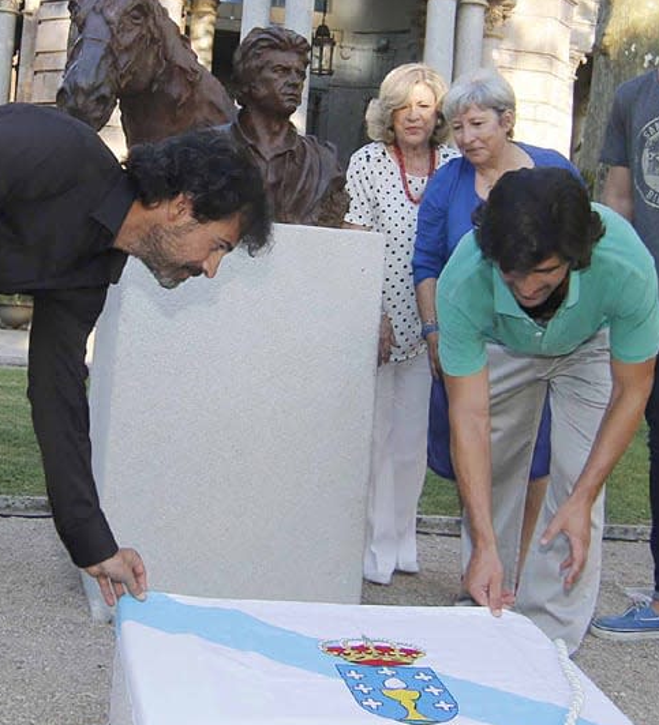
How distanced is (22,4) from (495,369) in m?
19.2

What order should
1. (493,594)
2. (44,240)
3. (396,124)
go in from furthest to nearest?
(396,124) → (493,594) → (44,240)

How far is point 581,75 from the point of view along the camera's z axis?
24.8 metres

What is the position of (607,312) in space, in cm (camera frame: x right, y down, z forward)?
(81, -14, 384)

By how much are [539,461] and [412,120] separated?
4.90 feet

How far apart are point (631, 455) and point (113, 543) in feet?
26.8

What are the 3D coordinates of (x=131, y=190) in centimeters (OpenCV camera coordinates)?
(-44, -38, 294)

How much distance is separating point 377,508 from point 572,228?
273 cm

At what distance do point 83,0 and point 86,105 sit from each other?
455mm

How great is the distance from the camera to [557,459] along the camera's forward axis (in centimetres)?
450

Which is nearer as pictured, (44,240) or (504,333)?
(44,240)

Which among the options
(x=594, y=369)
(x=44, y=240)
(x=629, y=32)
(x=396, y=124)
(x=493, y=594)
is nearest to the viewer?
(x=44, y=240)

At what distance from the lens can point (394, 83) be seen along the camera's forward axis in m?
5.41

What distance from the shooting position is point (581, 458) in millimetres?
4410

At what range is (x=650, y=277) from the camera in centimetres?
372

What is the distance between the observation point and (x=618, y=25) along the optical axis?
864 centimetres

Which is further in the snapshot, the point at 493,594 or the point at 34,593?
the point at 34,593

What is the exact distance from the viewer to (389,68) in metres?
20.6

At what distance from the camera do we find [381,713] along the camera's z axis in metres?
2.85

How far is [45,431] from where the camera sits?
3167mm

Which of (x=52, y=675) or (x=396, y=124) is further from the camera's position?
(x=396, y=124)

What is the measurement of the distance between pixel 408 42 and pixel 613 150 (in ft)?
53.4

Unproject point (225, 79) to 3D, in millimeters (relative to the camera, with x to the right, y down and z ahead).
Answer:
(-1749, -4777, 22370)
